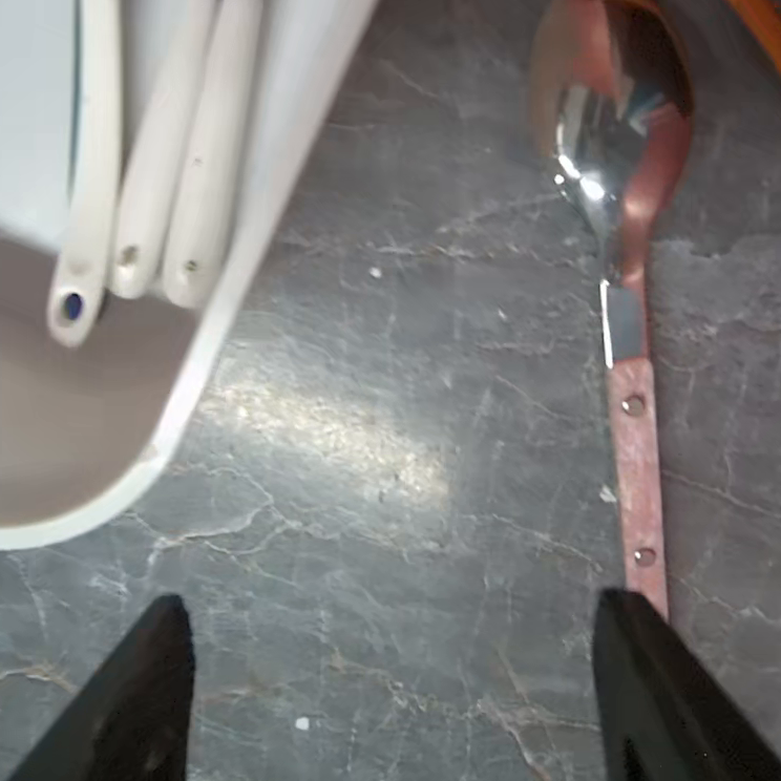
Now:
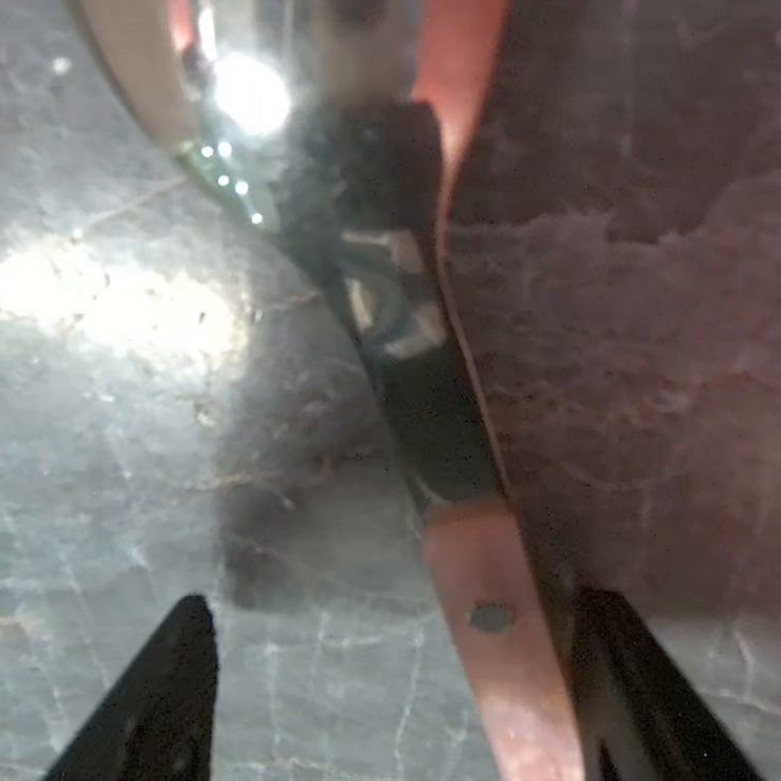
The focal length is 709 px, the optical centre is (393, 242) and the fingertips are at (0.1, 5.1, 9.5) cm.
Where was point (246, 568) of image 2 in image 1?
[499, 394]
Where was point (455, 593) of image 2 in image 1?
[619, 394]
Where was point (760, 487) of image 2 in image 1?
[742, 377]
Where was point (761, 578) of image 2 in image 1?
[739, 426]
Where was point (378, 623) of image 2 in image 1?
[557, 433]
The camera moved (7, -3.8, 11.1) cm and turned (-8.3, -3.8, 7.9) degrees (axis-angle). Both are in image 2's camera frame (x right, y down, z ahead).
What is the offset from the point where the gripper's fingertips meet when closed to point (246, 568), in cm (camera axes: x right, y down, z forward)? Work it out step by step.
Same point in image 1: (499, 394)
Lens distortion: small
With the camera's turn undone = (499, 394) rotated by (8.3, 3.8, -7.9) degrees = (558, 272)
Shift in x = 558 - 246 = 312 px
Pixels from centre = 558 - 393 = 165 px
Depth = (focal length * move right - pixels from centre * move ahead) / shift = (709 * 7 - 165 * 11.1) / 312 = (4963 - 1831.5) / 312 = 3131.5 / 312 = 10.0 cm
Right of the camera ≈ -2.1 cm
Down from the camera ≈ 4.3 cm
Offset = (right, down, depth) - fingertips = (-2.1, 4.3, 10.0) - (0.1, 5.1, 9.5) = (-2.2, -0.8, 0.5) cm
Is that point where the fingertips would close? maybe
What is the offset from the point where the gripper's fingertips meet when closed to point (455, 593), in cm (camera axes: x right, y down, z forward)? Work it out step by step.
Same point in image 1: (619, 394)
Lens distortion: small
With the camera's turn undone = (619, 394) rotated by (8.3, 3.8, -7.9) degrees = (680, 256)
Shift in y = 256 - 593 = -337 px
Pixels from centre = 256 - 242 = 14 px
Depth = (focal length * move down - pixels from centre * move ahead) / shift = (709 * (-3.8) - 14 * 11.1) / (-337) = (-2694.2 - 155.4) / (-337) = -2849.6 / (-337) = 8.5 cm
Right of the camera ≈ 0.7 cm
Down from the camera ≈ 3.9 cm
Offset = (right, down, depth) - fingertips = (0.7, 3.9, 8.5) - (0.1, 5.1, 9.5) = (0.6, -1.2, -1.0) cm
Is that point where the fingertips would close? maybe
